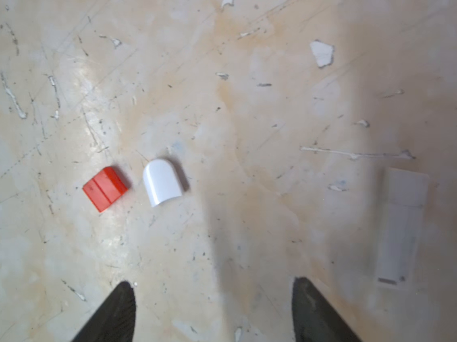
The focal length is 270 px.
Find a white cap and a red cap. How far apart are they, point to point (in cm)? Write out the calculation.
White cap: pixel (163, 182), depth ~ 13.8 cm
Red cap: pixel (105, 188), depth ~ 14.0 cm
Offset across the image ~ 3.0 cm
Depth offset = 14.0 - 13.8 = 0.2 cm
Distance = sqrt(offset across the image**2 + depth offset**2) = sqrt(3.0**2 + 0.2**2) = 3.0 cm
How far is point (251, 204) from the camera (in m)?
0.145
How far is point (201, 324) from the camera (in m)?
0.149
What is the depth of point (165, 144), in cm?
14.5
